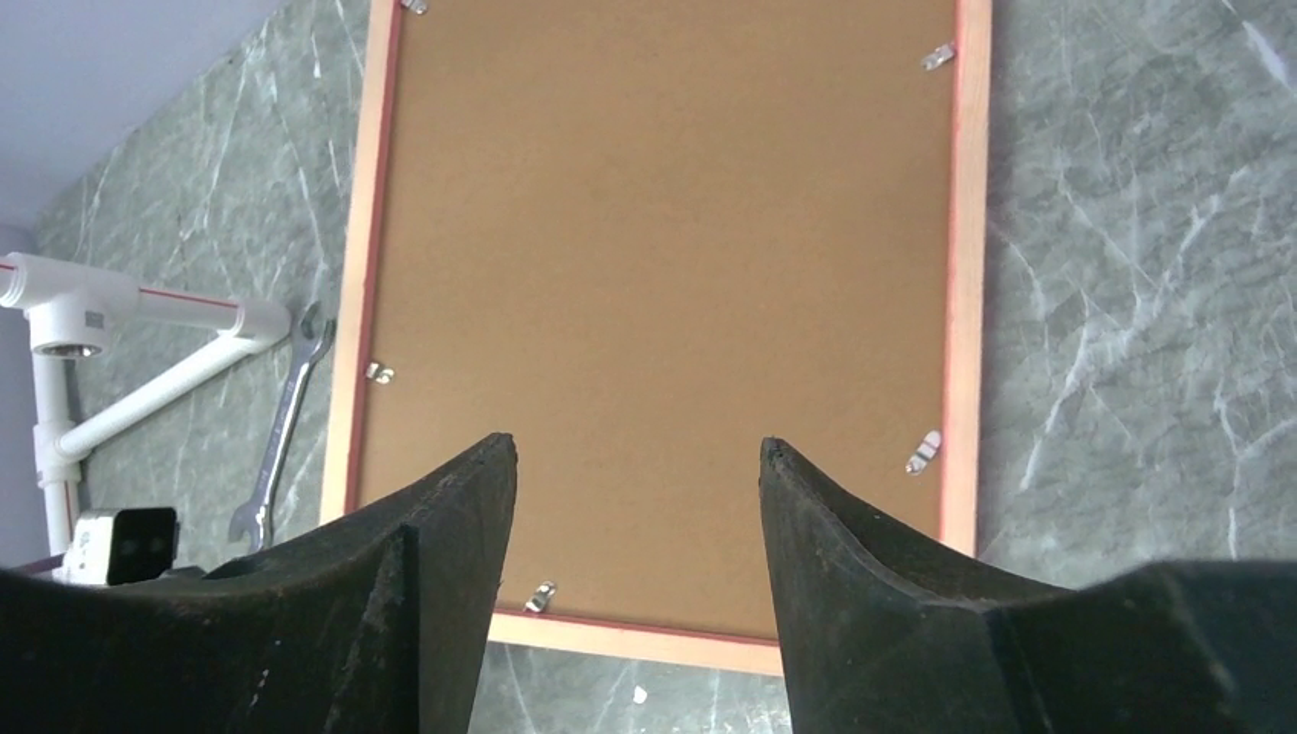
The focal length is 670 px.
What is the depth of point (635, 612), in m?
0.368
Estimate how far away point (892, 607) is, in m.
0.062
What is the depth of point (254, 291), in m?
0.590
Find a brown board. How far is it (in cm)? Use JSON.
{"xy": [659, 283], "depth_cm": 37.6}
